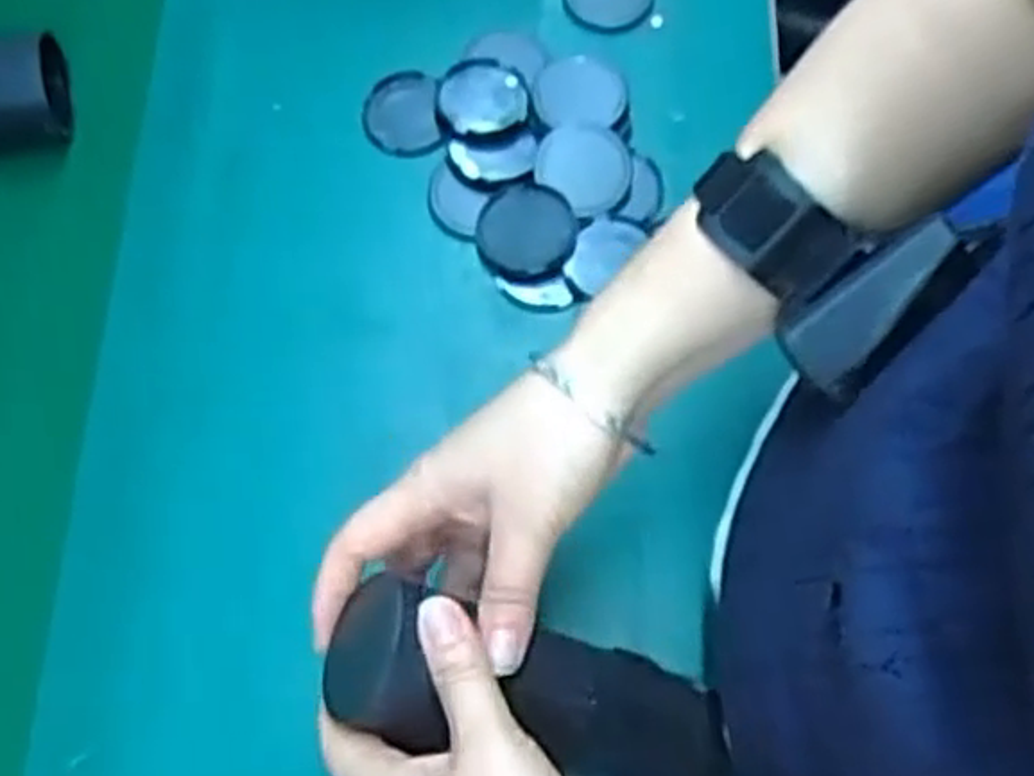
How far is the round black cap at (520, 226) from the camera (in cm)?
60.6
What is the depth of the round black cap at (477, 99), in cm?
63.9
